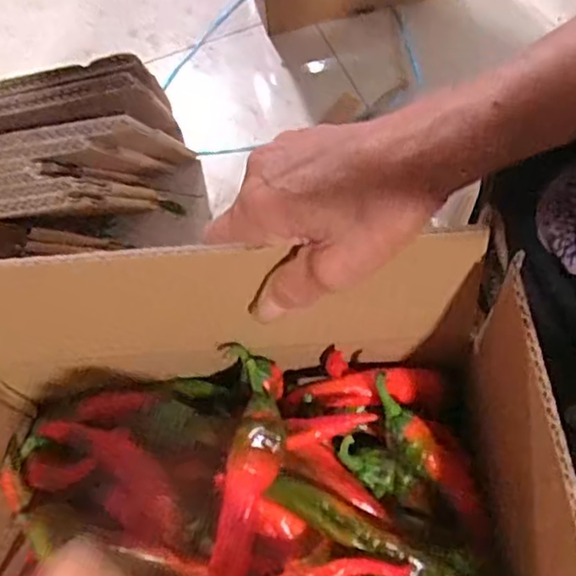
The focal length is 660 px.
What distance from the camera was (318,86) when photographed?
83.1 cm

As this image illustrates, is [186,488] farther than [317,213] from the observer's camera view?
Yes

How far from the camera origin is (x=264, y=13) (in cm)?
82.0

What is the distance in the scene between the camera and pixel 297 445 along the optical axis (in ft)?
1.210

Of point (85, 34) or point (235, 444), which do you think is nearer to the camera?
point (235, 444)

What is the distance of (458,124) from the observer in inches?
10.33

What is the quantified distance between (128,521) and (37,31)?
0.772 metres

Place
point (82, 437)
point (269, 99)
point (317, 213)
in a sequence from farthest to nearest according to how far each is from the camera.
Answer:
1. point (269, 99)
2. point (82, 437)
3. point (317, 213)

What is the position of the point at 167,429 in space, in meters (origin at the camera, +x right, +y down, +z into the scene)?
(-0.068, 0.079, 0.383)

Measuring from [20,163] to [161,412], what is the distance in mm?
180

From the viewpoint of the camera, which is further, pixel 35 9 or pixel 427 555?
pixel 35 9

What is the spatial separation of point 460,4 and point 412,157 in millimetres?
672

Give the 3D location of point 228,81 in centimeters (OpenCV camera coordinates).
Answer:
(-7.5, -26.1, 81.5)

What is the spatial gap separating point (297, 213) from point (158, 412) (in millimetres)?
175

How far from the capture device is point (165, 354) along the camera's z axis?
38.7 centimetres

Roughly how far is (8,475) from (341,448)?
0.200 meters

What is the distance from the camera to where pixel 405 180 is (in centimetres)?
26.7

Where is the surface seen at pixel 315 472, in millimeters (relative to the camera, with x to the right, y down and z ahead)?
(15, 98, 365)

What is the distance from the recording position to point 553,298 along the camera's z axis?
37.2cm

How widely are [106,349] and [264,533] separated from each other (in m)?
0.132

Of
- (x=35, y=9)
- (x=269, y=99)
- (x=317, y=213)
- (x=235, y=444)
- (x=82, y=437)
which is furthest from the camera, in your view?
(x=35, y=9)

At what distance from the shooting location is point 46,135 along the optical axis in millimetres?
426

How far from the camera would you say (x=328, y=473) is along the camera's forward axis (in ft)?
1.207
